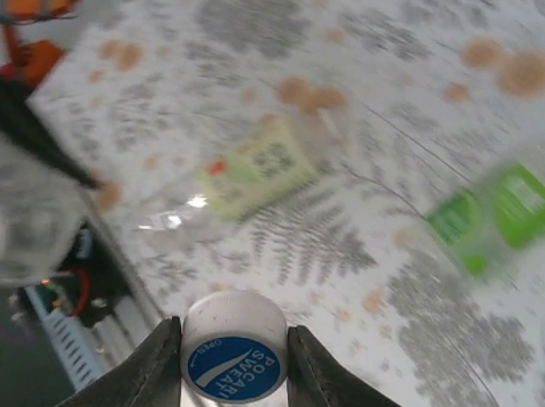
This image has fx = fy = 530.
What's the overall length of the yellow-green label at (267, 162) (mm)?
Approximately 99 millimetres
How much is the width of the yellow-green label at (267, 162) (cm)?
Approximately 6 centimetres
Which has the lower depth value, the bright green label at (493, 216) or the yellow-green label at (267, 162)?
The bright green label
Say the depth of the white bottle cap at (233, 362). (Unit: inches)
Approximately 5 inches
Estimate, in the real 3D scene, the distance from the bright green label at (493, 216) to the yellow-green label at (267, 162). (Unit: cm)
Approximately 19 centimetres
